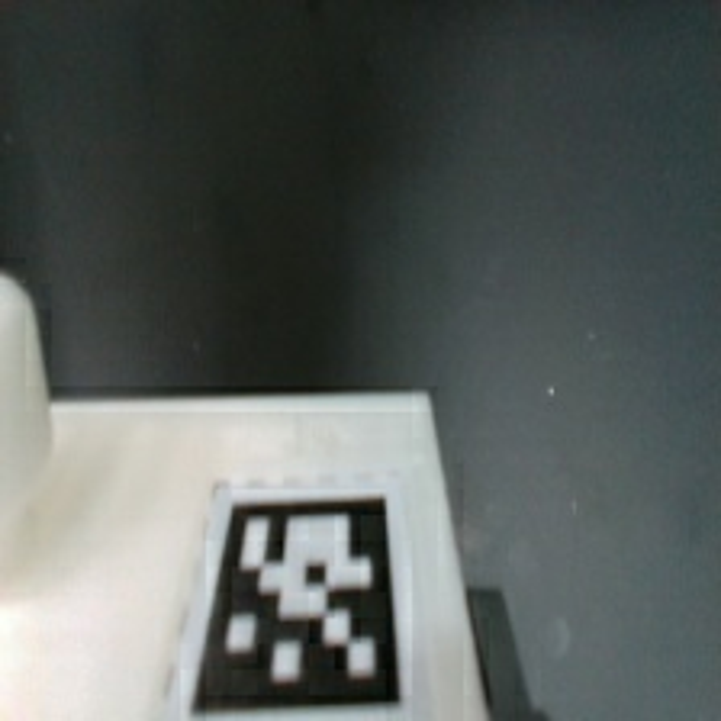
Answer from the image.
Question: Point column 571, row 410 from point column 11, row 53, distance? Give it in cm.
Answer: 14.7

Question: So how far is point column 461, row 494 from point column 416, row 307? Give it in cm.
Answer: 3.3

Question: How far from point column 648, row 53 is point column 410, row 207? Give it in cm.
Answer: 5.6

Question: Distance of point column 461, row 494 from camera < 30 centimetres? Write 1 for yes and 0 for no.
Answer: 1

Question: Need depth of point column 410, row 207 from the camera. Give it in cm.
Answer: 12.4

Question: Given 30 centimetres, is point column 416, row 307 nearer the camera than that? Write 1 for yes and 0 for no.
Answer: 1

